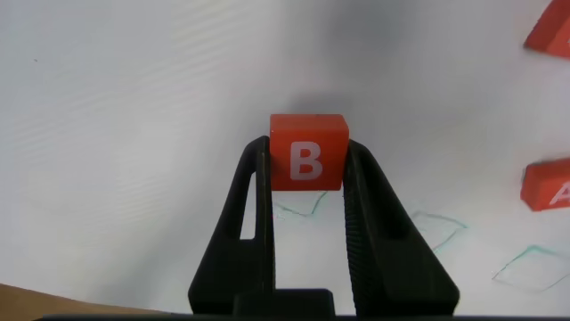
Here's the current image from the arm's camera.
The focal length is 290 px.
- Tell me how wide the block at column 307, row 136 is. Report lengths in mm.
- 30 mm.
